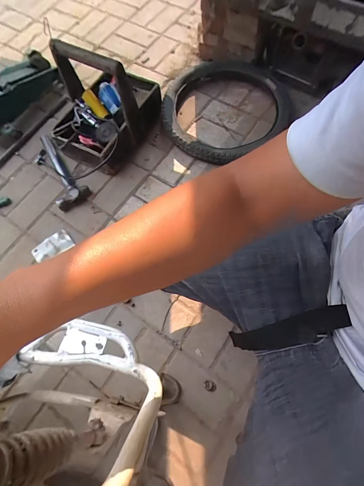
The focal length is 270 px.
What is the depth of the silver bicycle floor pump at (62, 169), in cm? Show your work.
Edge pixels: (40, 137), (88, 197)
True span ≈ 26.1 cm
Span in pixels = √((88 − 40)² + (197 − 137)²) = 77 px
Depth = focal length × true span ÷ span in pixels = 270 × 26.1 ÷ 77 = 91.5 cm
